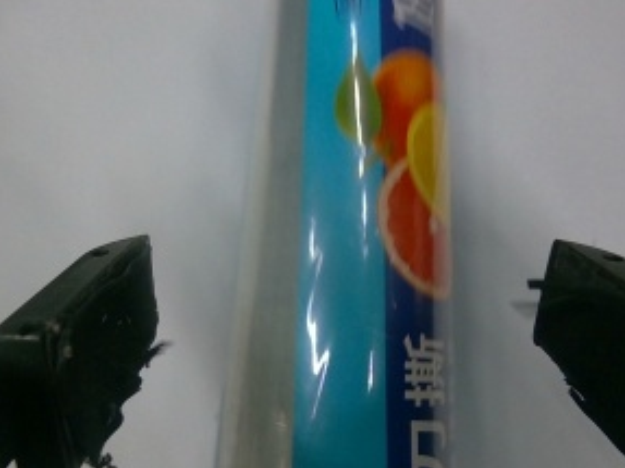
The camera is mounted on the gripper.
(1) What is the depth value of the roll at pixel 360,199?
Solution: Roughly 11.3 centimetres.
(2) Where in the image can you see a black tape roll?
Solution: No black tape roll in view.
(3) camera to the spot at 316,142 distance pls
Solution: Roughly 11.9 centimetres.
